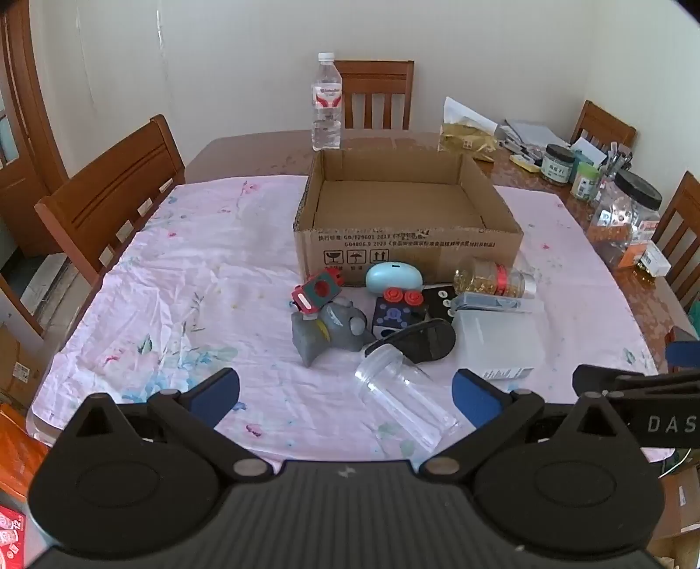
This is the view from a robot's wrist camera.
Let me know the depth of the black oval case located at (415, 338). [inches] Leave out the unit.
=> 11.4
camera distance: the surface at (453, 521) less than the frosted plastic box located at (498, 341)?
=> Yes
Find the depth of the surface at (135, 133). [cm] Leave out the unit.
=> 53.2
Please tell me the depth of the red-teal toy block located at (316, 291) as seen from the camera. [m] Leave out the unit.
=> 0.310
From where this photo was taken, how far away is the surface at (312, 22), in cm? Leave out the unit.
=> 99.7
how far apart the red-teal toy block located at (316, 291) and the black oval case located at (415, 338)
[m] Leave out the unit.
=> 0.103
